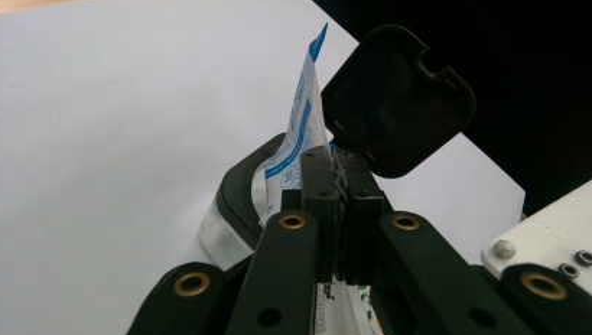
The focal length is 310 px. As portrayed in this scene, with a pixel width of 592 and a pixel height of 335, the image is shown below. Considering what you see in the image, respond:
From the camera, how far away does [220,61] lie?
12.69 inches

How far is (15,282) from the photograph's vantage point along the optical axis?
17.4cm

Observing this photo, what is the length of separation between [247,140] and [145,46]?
13.2 centimetres

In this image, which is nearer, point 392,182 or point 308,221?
point 308,221

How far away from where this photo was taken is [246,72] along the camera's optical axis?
32.9 centimetres

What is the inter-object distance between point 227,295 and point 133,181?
197 millimetres

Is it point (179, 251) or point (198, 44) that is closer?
point (179, 251)

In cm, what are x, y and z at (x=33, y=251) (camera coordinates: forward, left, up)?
(18.3, 15.4, -5.0)

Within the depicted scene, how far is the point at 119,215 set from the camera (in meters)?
0.212

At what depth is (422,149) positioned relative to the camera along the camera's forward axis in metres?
0.182

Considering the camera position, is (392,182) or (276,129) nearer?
(276,129)

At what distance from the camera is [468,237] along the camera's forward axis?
13.46 inches

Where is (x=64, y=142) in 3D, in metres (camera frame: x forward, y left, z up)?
(0.221, 0.164, 0.018)

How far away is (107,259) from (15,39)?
19.3 centimetres

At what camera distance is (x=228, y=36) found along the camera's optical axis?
346 mm

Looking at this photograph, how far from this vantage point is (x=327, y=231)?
8.2 centimetres

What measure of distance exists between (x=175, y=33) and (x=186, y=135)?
12.3cm

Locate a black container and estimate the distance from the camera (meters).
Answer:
[240,188], 0.167 meters
